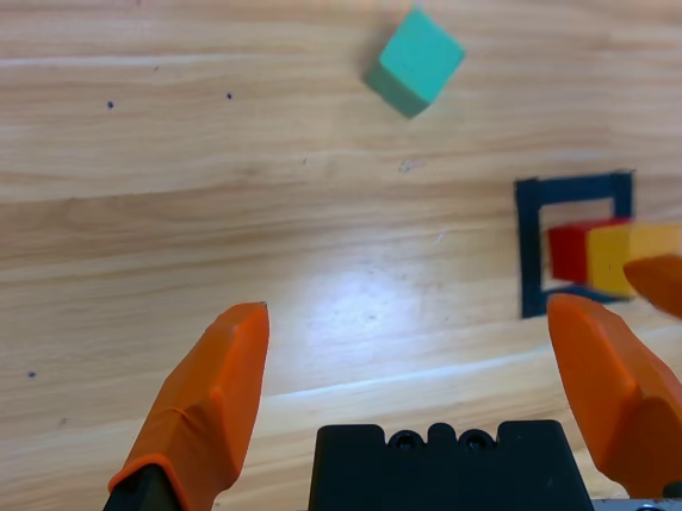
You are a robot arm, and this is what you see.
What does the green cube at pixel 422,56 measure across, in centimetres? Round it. 4
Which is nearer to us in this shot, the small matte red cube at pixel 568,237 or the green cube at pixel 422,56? green cube
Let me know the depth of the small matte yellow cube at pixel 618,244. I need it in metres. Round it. 0.28
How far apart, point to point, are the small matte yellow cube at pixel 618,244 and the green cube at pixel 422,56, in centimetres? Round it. 16
